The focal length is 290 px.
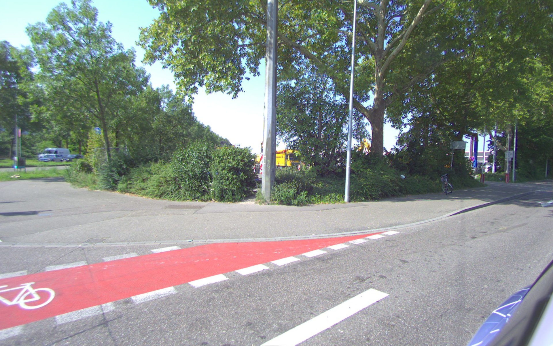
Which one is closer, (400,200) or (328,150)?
(400,200)

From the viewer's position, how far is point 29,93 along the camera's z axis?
11.2 m

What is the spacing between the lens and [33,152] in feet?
200

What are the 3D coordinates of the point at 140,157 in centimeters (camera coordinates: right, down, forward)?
(-627, -54, 1349)

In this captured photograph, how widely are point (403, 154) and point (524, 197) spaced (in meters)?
7.10

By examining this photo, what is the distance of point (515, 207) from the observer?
11.7m

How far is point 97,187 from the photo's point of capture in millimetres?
13434

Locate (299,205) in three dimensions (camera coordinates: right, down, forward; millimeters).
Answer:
(937, 1199, 10052)

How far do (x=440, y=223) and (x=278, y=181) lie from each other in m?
5.40

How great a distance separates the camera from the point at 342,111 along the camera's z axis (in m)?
13.7

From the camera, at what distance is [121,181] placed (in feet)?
41.0

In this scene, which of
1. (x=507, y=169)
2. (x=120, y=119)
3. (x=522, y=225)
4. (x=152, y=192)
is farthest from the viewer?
(x=507, y=169)

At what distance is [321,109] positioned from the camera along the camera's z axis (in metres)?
12.4

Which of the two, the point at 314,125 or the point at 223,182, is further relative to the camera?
the point at 314,125

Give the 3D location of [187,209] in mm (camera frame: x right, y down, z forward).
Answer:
(-2640, 1187, 8897)

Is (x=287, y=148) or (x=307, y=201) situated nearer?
(x=307, y=201)

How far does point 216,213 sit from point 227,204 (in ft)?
4.68

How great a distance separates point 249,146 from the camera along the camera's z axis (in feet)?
38.3

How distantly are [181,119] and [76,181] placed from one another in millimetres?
24207

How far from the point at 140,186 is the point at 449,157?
2036 centimetres

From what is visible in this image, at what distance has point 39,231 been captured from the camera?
633cm

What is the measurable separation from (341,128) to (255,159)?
13.9 feet

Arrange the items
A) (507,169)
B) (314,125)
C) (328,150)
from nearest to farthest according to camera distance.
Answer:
(314,125) → (328,150) → (507,169)
